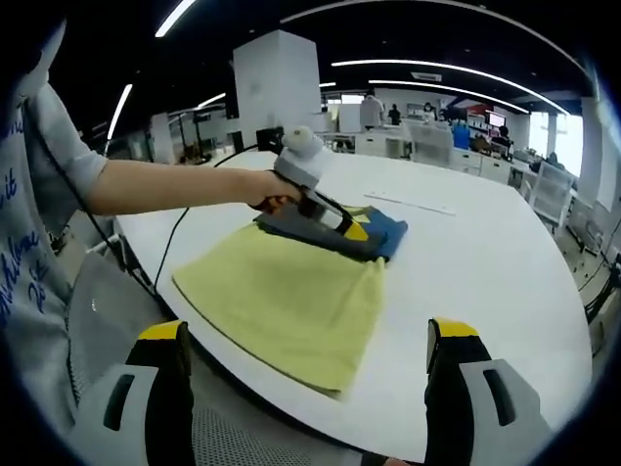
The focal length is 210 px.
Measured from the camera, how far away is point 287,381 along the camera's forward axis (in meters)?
0.190

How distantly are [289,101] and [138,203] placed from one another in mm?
3109

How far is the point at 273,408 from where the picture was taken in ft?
0.538

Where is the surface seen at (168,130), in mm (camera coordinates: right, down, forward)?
(-4402, -3190, 4731)

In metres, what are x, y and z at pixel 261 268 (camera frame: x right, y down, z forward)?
(-0.088, 0.064, 0.361)

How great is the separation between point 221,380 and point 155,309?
0.205m

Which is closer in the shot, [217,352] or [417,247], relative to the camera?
[217,352]

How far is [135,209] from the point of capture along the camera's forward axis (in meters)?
0.199

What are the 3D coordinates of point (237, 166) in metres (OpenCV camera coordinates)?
(-0.431, -0.389, 1.121)

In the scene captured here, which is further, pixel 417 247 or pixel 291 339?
pixel 417 247

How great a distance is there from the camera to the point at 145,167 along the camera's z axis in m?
0.193

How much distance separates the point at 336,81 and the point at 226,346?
7.221m

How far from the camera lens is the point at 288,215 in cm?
51.4

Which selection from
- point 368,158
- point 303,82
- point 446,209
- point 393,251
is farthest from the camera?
point 303,82

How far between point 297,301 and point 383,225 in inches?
10.33

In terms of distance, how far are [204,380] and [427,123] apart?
2.424 meters

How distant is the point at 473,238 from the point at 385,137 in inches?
84.78

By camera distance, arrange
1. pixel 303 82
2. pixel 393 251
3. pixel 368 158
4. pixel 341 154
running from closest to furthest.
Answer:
pixel 393 251 < pixel 368 158 < pixel 341 154 < pixel 303 82

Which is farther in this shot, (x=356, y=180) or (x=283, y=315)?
(x=356, y=180)

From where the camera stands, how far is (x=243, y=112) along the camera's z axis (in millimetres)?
2900

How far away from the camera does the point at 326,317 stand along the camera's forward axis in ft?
0.866

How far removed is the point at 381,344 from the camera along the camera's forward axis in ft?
0.724

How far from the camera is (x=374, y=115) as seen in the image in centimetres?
370.6
